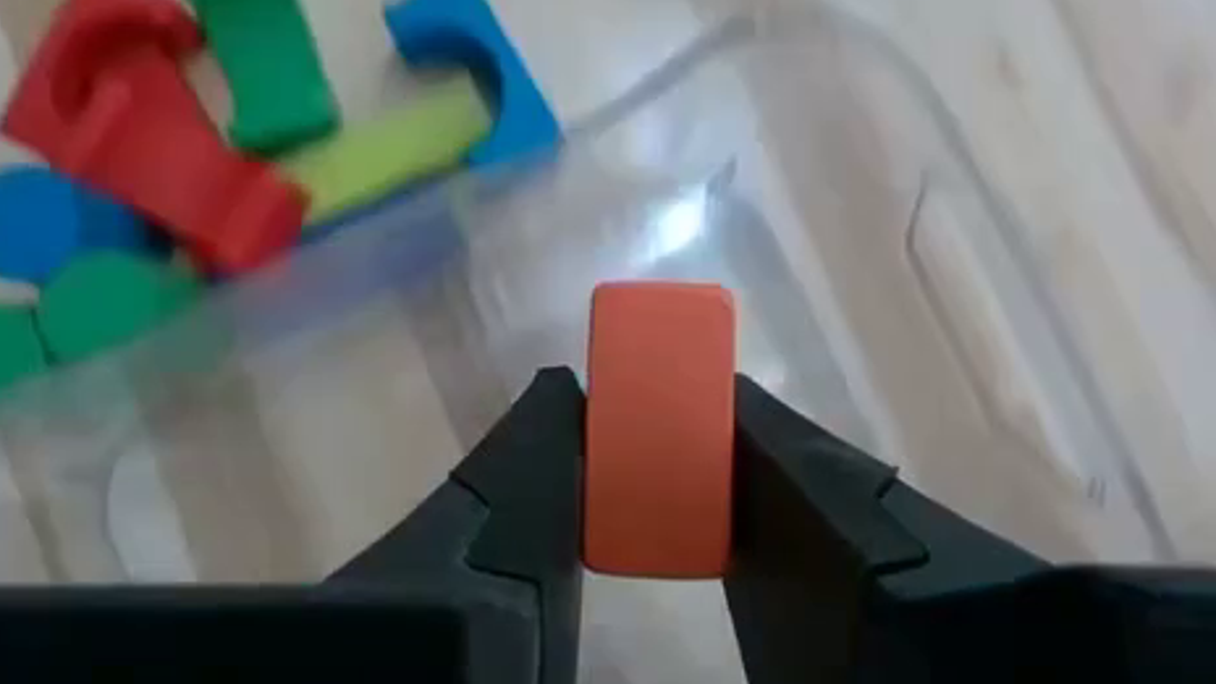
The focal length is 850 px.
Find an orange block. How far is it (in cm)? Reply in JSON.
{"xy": [659, 431], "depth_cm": 9.0}
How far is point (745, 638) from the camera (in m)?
0.09
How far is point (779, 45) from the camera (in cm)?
28.4
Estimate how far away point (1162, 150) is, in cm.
28.3
